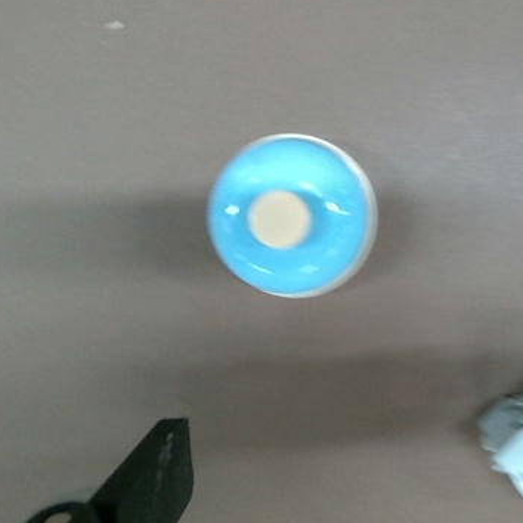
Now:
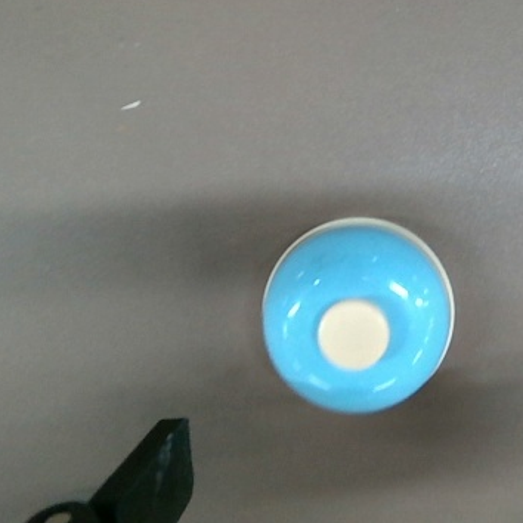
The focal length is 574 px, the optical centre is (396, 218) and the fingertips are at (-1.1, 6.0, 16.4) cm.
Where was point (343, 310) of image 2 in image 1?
[272, 198]
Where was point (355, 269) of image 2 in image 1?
[287, 168]
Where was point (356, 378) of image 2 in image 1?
[280, 258]
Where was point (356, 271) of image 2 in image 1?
[288, 169]
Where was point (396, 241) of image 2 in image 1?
[329, 155]
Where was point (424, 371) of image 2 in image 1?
[338, 267]
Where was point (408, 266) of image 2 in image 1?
[335, 177]
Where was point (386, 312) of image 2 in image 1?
[309, 206]
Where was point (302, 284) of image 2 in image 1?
[241, 177]
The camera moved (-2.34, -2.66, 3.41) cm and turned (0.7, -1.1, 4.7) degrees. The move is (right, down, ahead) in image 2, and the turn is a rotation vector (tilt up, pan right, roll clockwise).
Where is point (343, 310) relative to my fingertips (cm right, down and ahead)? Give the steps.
Same point in image 1: (272, 198)
Lens distortion: small
Without the rotation = (272, 198) rotated by (-0.7, 1.1, -4.7) degrees = (283, 215)
Shift in y = 215 - 310 = -95 px
Pixels from centre = 215 - 218 = -3 px
Depth = (focal length × move down - pixels from centre × move ahead) / shift = (574 × (-2.66) - (-3) × 3.41) / (-95) = (-1526.84 - (-10.23)) / (-95) = -1516.61 / (-95) = 16.0 cm
Right of the camera = (x - centre x) × depth / focal length = (343 - 396) × 16.0 / 574 = -1.5 cm
Down from the camera = (y - centre y) × depth / focal length = (310 - 218) × 16.0 / 574 = 2.6 cm
From the fingertips = (right, down, depth) - fingertips = (-1.5, 2.6, 16.0) - (-1.1, 6.0, 16.4) = (-0.4, -3.4, -0.4) cm
Between the fingers? no
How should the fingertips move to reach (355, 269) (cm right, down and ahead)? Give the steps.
Same point in image 1: (287, 168)
Lens distortion: small
Without the rotation = (287, 168) rotated by (-0.7, 1.1, -4.7) degrees = (295, 184)
Shift in y = 184 - 269 = -85 px
Pixels from centre = 184 - 218 = -34 px
Depth = (focal length × move down - pixels from centre × move ahead) / shift = (574 × (-2.66) - (-34) × 3.41) / (-85) = (-1526.84 - (-115.94)) / (-85) = -1410.9 / (-85) = 16.6 cm
Right of the camera = (x - centre x) × depth / focal length = (355 - 396) × 16.6 / 574 = -1.2 cm
Down from the camera = (y - centre y) × depth / focal length = (269 - 218) × 16.6 / 574 = 1.5 cm
From the fingertips = (right, down, depth) - fingertips = (-1.2, 1.5, 16.6) - (-1.1, 6.0, 16.4) = (-0.1, -4.5, 0.2) cm
Between the fingers? no
